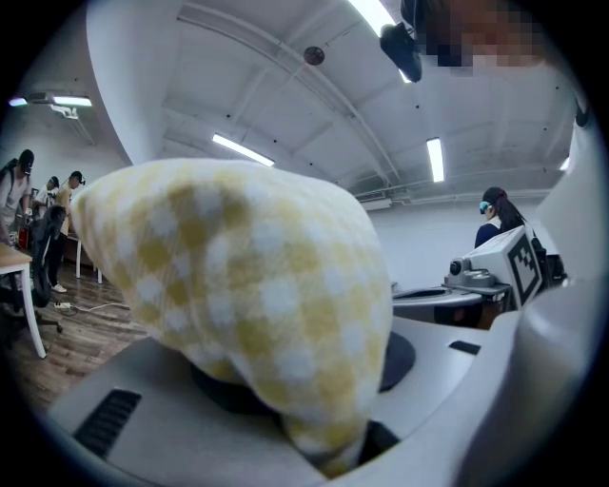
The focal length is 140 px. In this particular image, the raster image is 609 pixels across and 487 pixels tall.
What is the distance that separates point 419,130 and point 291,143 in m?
2.461

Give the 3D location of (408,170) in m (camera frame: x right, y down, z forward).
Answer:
(2.584, -1.710, 2.826)

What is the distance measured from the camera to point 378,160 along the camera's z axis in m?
2.644

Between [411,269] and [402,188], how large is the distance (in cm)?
205.9

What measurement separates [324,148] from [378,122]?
3.904ft

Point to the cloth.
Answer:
(239, 304)

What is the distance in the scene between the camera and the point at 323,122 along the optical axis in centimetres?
205.3

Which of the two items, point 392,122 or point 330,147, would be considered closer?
point 392,122

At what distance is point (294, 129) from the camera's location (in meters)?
2.270

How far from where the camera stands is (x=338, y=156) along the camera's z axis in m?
2.868

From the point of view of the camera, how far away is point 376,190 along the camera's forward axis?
10.725 ft

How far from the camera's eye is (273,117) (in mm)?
2002

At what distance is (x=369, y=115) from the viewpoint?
177.6 centimetres

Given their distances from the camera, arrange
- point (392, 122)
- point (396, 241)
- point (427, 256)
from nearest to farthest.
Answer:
point (392, 122)
point (427, 256)
point (396, 241)

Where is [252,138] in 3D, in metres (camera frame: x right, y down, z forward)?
(-0.997, -2.037, 2.410)

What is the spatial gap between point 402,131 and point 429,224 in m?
2.396

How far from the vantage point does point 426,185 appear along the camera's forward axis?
8.798 ft

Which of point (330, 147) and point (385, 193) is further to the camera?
point (385, 193)
